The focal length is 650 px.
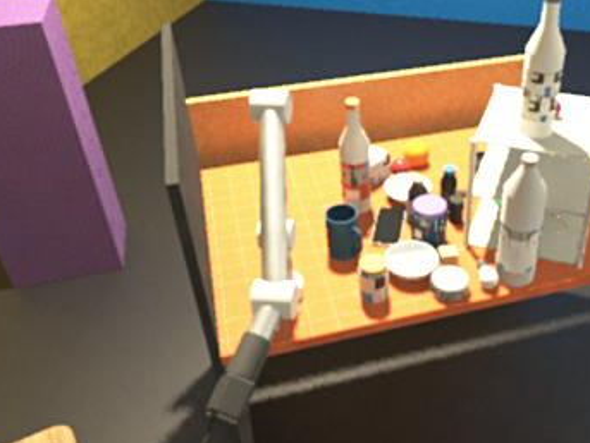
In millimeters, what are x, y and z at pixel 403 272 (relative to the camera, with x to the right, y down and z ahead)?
(247, 116, 1464)

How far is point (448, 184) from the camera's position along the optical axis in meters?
1.571

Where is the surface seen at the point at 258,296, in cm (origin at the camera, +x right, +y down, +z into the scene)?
(-5.6, 12.2, 109.0)

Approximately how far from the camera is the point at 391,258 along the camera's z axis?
148.0 cm

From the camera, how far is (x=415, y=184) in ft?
5.023

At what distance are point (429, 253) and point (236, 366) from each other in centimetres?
60.2

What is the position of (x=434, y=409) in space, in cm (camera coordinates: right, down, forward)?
(45.8, 62.1, 211.4)

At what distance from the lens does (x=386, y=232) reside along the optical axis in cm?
157.7

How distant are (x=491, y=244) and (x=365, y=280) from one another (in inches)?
13.93

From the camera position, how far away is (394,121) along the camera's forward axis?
6.471ft

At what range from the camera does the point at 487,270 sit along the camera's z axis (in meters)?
1.387

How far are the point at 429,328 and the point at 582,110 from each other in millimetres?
1195

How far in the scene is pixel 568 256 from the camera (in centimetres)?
144.3

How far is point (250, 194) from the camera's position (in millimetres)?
1774

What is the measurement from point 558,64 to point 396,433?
130.8 centimetres

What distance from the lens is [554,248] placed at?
147.2cm

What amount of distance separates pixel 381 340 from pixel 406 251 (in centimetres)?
95.4
